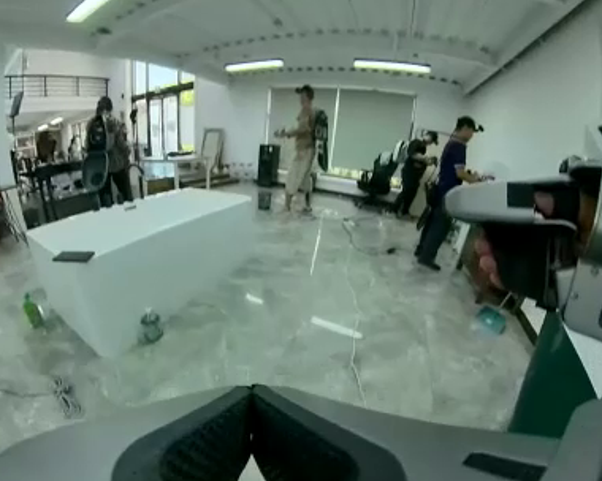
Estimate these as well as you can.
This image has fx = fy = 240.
Prompt: Camera distance of the surface at <407, 409>? Reply in plain English.
Response: The surface at <407, 409> sits about 979 millimetres away.

Prompt: Camera distance of the surface at <333, 372>? Reply in plain English.
Response: The surface at <333, 372> sits about 1124 millimetres away.

Prompt: Camera distance of the surface at <360, 358>? Reply in plain English.
Response: The surface at <360, 358> sits about 1253 millimetres away.

Prompt: Camera distance of the surface at <246, 309>? Reply in plain English.
Response: The surface at <246, 309> sits about 1469 millimetres away.

Prompt: Camera distance of the surface at <463, 321>? Reply in plain English.
Response: The surface at <463, 321> sits about 1743 millimetres away.

Prompt: Camera distance of the surface at <144, 312>? Reply in plain English.
Response: The surface at <144, 312> sits about 1042 millimetres away.

Prompt: Report the point-to-point distance between the surface at <246, 309> and the surface at <463, 321>. Reply in plain English.
Response: It's about 1699 millimetres.

